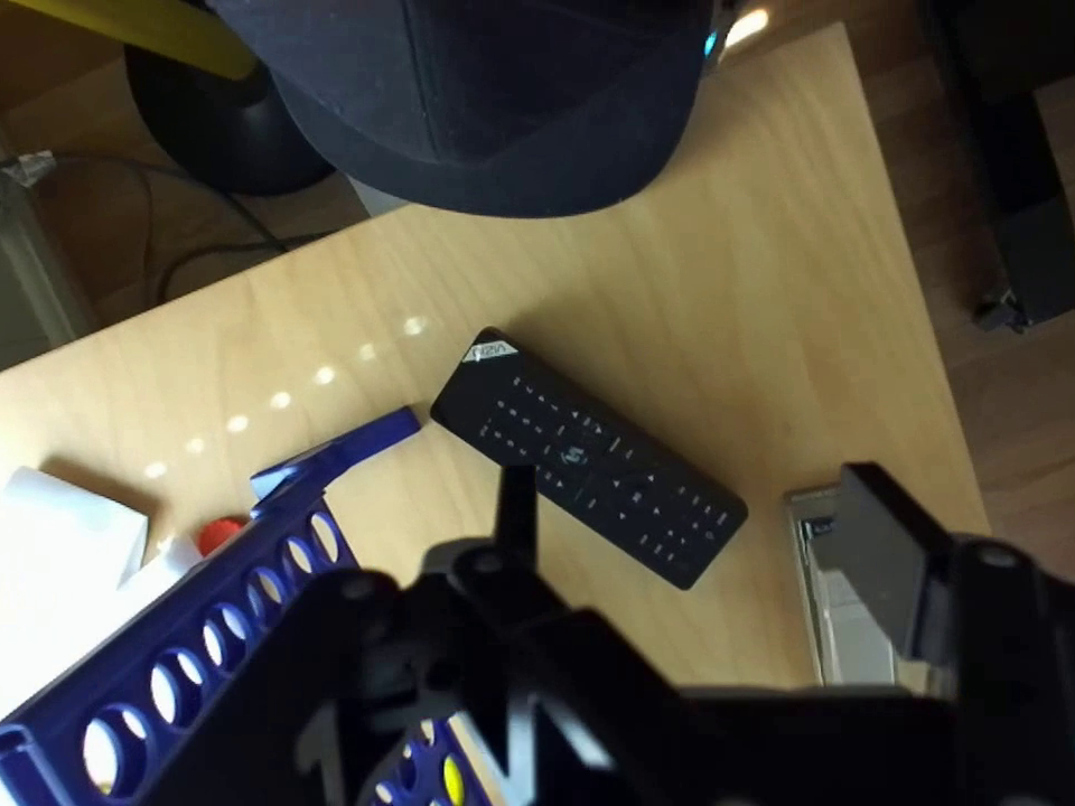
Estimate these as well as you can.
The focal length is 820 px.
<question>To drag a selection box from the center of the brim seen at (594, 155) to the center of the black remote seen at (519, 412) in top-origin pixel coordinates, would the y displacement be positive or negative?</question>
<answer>positive</answer>
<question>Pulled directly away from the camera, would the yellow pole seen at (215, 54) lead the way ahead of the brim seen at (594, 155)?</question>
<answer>yes</answer>
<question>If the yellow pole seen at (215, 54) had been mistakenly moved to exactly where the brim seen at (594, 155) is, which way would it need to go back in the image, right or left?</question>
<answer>left</answer>
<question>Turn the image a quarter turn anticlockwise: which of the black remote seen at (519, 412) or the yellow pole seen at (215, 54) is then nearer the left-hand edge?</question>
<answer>the yellow pole</answer>
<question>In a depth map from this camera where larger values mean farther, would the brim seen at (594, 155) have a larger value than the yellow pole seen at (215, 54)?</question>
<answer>no</answer>
